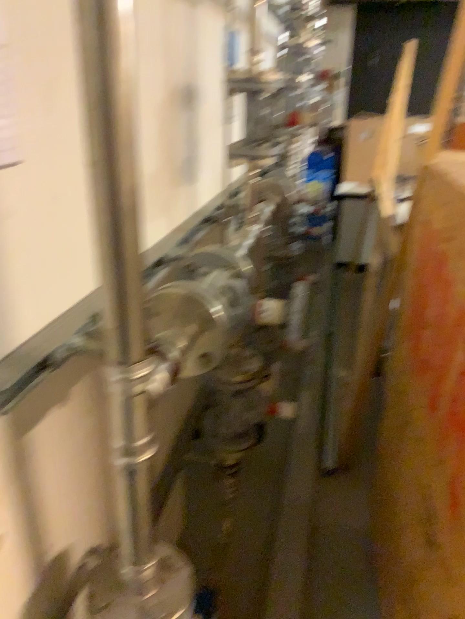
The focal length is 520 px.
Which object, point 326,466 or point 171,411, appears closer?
point 171,411

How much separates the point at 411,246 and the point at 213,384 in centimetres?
65

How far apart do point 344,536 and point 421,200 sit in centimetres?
138

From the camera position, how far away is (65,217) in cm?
84

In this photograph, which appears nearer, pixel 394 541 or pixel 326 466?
pixel 394 541

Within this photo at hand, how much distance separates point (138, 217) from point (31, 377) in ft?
1.20

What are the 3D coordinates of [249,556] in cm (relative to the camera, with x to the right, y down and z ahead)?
(7, 94, 192)

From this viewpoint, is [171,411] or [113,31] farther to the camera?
[171,411]

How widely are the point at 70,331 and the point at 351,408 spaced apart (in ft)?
5.97

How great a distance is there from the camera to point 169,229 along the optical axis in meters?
1.44

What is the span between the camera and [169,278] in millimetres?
1019

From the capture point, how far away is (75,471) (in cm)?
99

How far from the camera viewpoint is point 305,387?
9.26ft

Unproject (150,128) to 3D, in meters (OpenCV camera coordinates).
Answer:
(-0.19, -0.41, 1.22)

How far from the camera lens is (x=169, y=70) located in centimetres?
136

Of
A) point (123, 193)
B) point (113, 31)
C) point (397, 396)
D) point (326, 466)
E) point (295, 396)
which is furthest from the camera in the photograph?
point (295, 396)

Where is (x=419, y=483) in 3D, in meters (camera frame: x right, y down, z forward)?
(0.41, 0.39, 1.12)

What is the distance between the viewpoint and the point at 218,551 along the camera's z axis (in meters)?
1.95

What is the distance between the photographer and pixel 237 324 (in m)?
0.98

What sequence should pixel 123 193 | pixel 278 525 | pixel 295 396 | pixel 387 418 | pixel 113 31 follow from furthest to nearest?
pixel 295 396
pixel 278 525
pixel 387 418
pixel 123 193
pixel 113 31

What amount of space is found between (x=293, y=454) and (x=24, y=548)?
169cm

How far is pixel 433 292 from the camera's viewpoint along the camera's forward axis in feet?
3.85

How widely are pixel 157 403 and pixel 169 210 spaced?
53 cm
